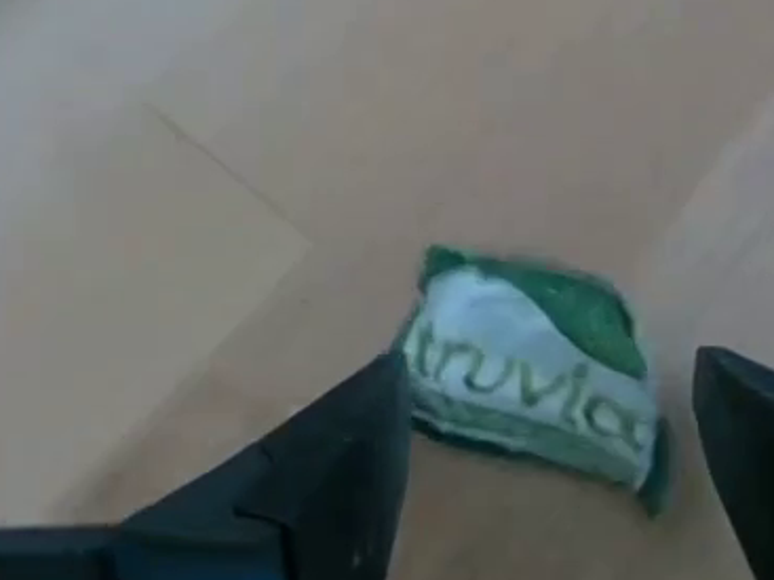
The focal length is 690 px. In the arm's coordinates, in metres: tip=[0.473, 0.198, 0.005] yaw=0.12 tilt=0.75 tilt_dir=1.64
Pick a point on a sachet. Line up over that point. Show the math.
Sachet: pixel (536, 368)
Spot straight below the gripper: (547, 371)
Gap right in the picture ≈ -0.003 m
Gap up in the picture ≈ -0.002 m
Picture right, in the arm's axes = (cos(yaw), sin(yaw)) = (cos(0.12), sin(0.12)) = (0.993, 0.120)
Picture up, in the arm's axes = (-sin(yaw), cos(yaw)) = (-0.120, 0.993)
Move = gap right * picture right + gap up * picture up = -0.003 * (0.993, 0.120) + (-0.002) * (-0.120, 0.993) = (-0.003, -0.002) m
Goal = tip + move = (0.473, 0.198) + (-0.003, -0.002) = (0.470, 0.196) m
Distance to move = sqrt((-0.003)^2 + (-0.002)^2) = 0.004 m
Lined up already (within 0.02 m)? 0.004 < 0.02, so yes
